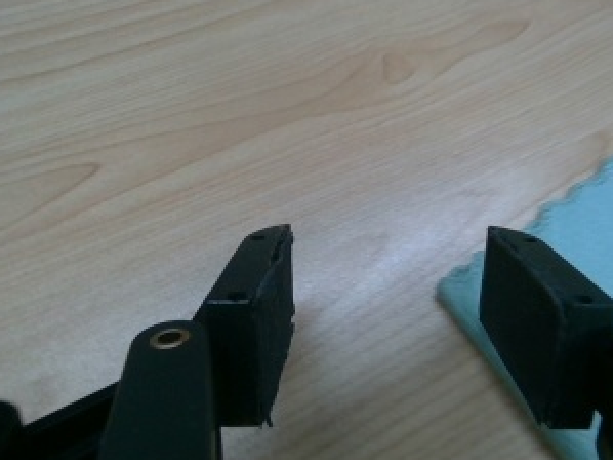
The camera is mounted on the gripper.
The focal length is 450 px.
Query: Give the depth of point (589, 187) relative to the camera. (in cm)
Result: Around 13 cm.
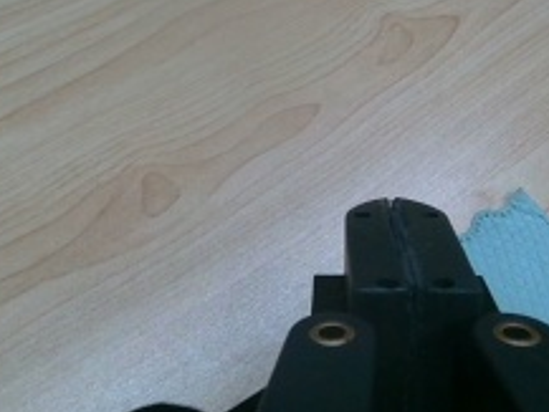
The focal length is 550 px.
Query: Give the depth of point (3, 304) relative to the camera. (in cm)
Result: Around 15 cm.
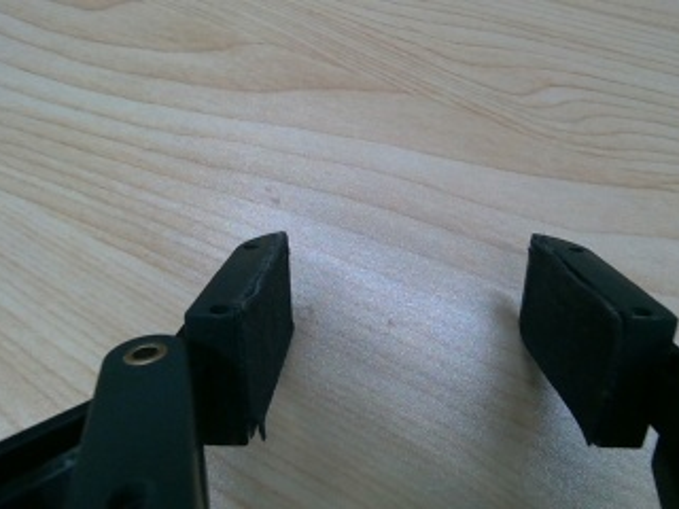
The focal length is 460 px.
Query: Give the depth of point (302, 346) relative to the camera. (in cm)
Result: Around 11 cm.
